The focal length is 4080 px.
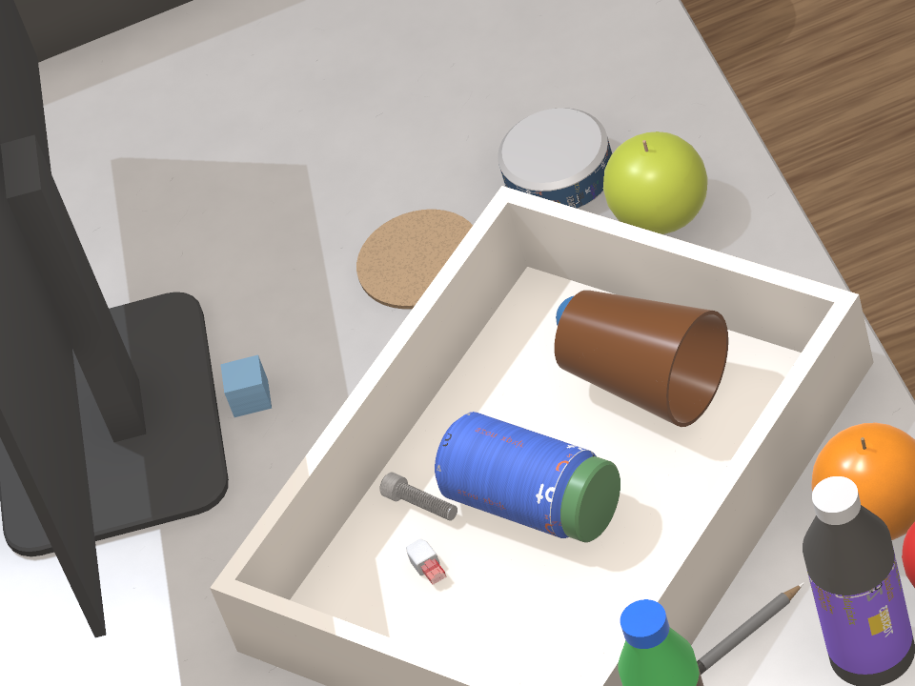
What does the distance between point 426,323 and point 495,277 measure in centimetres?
9.1

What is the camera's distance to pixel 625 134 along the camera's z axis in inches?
123.31

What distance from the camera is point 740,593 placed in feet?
9.258

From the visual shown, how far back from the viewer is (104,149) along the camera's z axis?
3.246 metres

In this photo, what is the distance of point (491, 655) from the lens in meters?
2.829

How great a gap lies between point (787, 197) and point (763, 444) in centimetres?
30.3

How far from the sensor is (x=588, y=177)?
307.1 cm

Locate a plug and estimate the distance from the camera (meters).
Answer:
(425, 560), 2.880 meters

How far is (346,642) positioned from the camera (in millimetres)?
2778

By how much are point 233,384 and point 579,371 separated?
0.268m

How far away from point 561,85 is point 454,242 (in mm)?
175

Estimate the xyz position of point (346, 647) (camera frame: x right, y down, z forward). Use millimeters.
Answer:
(-76, 208, 2783)

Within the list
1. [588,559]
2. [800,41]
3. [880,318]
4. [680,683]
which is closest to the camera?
[680,683]

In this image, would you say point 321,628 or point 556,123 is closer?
point 321,628

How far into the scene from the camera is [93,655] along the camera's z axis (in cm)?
291.0

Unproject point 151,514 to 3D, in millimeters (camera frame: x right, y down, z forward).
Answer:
(-223, 125, 2971)

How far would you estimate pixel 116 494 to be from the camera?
117.77 inches

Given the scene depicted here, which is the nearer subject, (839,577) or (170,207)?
(839,577)

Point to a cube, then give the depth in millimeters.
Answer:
(246, 386), 3008 millimeters
